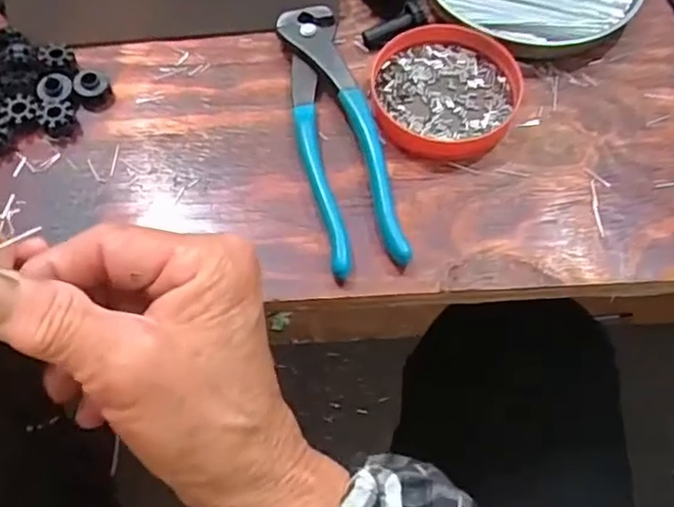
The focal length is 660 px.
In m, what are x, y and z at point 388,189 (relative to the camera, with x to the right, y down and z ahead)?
(0.026, -0.032, 0.330)

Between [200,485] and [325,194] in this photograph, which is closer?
[200,485]

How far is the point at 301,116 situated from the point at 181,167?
69mm

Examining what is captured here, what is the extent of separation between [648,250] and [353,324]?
0.804 m

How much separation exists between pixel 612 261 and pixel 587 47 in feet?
0.460

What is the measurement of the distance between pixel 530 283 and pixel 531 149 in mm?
79

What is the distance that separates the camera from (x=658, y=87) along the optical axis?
37.4cm

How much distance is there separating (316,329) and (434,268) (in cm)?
81.3

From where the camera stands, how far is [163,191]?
0.343 meters

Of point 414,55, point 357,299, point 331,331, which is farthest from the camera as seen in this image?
point 331,331

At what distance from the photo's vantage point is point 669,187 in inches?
13.69

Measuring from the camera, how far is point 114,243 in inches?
8.67

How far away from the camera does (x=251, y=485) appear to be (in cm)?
21.0

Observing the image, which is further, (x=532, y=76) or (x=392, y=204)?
(x=532, y=76)

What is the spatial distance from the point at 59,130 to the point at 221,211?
3.95 inches

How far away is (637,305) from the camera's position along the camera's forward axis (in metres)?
1.170

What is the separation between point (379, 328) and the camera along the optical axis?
1.104m

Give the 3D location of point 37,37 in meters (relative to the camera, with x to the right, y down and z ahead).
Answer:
(-0.169, -0.122, 0.374)

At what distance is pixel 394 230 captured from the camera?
0.318 metres

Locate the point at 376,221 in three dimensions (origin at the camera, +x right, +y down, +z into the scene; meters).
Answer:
(0.020, -0.016, 0.331)

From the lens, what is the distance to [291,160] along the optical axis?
35.4cm

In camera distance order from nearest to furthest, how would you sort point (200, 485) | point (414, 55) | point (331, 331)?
point (200, 485) → point (414, 55) → point (331, 331)

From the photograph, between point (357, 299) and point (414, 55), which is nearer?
point (357, 299)
